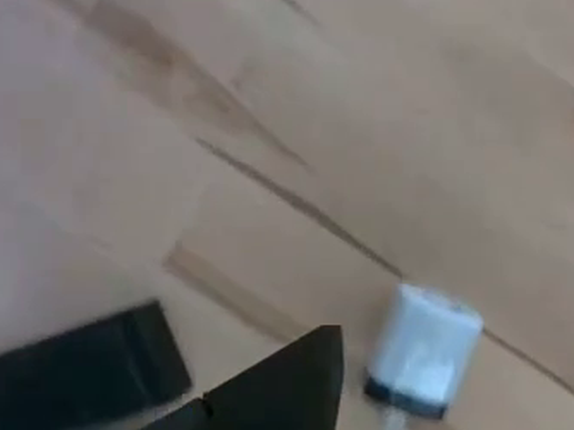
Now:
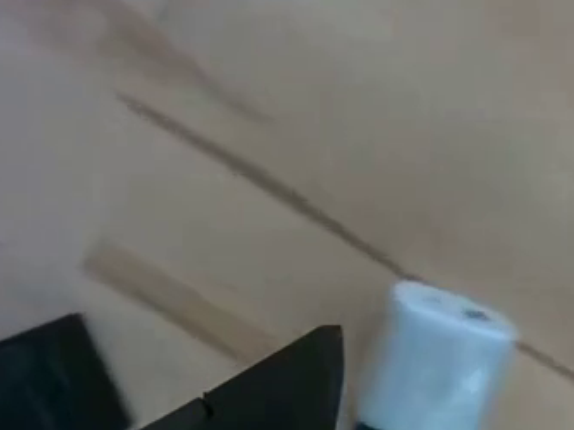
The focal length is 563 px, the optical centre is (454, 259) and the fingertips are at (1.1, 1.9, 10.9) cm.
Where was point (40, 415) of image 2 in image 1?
[131, 373]
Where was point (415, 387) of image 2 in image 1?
[411, 356]
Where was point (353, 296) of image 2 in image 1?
[364, 291]
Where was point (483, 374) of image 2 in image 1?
[460, 350]
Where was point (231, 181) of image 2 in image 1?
[276, 204]
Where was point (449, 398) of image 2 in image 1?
[435, 366]
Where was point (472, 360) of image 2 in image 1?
[452, 339]
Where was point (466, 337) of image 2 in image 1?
[450, 322]
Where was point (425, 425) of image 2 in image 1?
[417, 384]
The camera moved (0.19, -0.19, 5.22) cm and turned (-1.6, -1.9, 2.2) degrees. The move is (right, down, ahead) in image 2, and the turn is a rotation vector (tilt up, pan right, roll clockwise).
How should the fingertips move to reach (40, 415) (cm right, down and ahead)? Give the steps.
Same point in image 1: (131, 373)
Lens distortion: small
Without the rotation = (131, 373) rotated by (1.6, 1.9, -2.2) degrees = (161, 366)
Parallax in x = 161 - 40 = 121 px
Pixels from centre = 161 - 454 = -293 px
Depth = (focal length · move right - pixels from centre · move ahead) / parallax = (563 · 0.19 - (-293) · 5.22) / 121 = (106.97 - (-1529.46)) / 121 = 1636.43 / 121 = 13.5 cm
Right of the camera ≈ -10.1 cm
Down from the camera ≈ 3.8 cm
From the fingertips = (right, down, depth) - fingertips = (-10.1, 3.8, 13.5) - (1.1, 1.9, 10.9) = (-11.2, 1.9, 2.6) cm
Between the fingers? no
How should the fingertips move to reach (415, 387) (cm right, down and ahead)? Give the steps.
Same point in image 1: (411, 356)
Lens distortion: small
Without the rotation = (411, 356) rotated by (1.6, 1.9, -2.2) degrees = (433, 341)
Parallax in y = 341 - 387 = -46 px
Pixels from centre = 341 - 259 = 82 px
Depth = (focal length · move down - pixels from centre · move ahead) / parallax = (563 · (-0.19) - 82 · 5.22) / (-46) = (-106.97 - 428.04) / (-46) = -535.01 / (-46) = 11.6 cm
Right of the camera = (x - centre x) · depth / focal length = (415 - 454) · 11.6 / 563 = -0.8 cm
Down from the camera = (y - centre y) · depth / focal length = (387 - 259) · 11.6 / 563 = 2.6 cm
From the fingertips = (right, down, depth) - fingertips = (-0.8, 2.6, 11.6) - (1.1, 1.9, 10.9) = (-1.9, 0.7, 0.7) cm
Between the fingers? yes
